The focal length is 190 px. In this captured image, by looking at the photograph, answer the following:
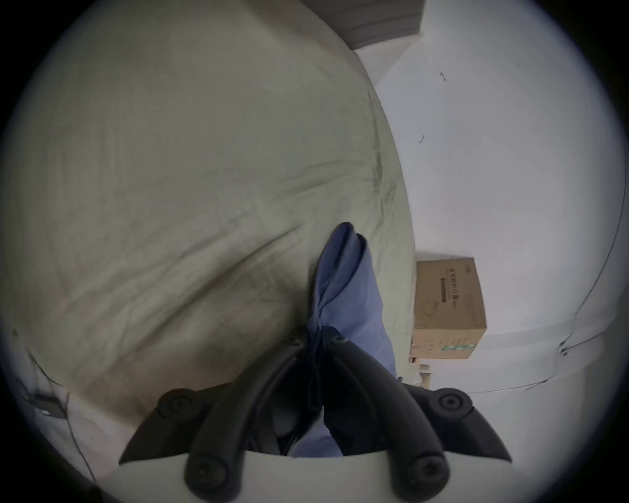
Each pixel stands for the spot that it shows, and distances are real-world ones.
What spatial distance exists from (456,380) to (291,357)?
3.633 meters

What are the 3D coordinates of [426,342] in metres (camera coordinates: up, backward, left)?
(-0.595, -1.001, -0.742)

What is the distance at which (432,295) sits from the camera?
1.076 meters

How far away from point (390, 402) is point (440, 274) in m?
1.444

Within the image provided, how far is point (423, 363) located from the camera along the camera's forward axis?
2.411 meters

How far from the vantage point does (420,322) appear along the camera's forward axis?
983mm

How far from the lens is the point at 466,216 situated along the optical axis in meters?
0.945

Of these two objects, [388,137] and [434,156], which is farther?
[434,156]

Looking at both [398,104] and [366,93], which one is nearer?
[366,93]

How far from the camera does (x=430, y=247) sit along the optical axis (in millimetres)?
1218

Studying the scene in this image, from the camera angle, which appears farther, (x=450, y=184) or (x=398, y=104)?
(x=450, y=184)

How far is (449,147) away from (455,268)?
859 mm

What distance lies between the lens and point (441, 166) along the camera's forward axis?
0.830m

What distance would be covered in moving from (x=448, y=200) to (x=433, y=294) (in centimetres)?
62.7

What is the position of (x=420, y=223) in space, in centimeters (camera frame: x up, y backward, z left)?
(19.8, -112.8, -71.7)

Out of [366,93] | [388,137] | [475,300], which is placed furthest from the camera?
[475,300]

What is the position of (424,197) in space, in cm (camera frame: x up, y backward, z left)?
(34.3, -99.9, -68.1)

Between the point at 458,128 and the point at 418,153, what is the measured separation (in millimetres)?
285

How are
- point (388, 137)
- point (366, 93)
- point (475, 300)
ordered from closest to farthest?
point (366, 93) < point (388, 137) < point (475, 300)

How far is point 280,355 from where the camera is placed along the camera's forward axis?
0.073 m

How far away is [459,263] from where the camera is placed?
1.152 meters

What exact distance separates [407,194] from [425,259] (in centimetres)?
58.0

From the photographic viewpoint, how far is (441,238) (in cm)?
113.3
